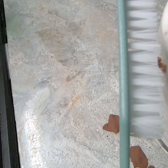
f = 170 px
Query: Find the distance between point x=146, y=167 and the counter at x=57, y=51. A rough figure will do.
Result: 24 cm
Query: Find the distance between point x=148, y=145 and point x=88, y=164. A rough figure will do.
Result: 9 cm
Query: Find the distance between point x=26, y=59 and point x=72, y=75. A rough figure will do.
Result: 9 cm
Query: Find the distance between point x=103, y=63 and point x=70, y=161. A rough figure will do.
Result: 16 cm
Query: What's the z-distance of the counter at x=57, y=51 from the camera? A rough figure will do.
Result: 35 cm
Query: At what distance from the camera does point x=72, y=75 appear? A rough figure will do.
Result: 32 cm
